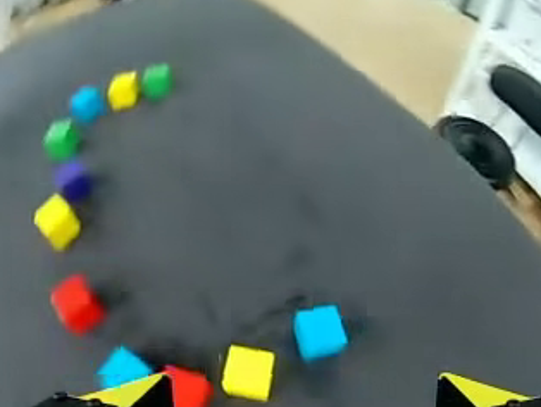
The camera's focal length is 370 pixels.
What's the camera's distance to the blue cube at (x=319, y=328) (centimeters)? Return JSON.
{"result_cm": 25.4}
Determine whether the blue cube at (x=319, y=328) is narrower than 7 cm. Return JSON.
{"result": true}
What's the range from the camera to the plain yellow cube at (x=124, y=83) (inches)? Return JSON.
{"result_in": 14.8}
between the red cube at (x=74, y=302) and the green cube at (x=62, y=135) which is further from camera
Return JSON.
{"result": "green cube"}
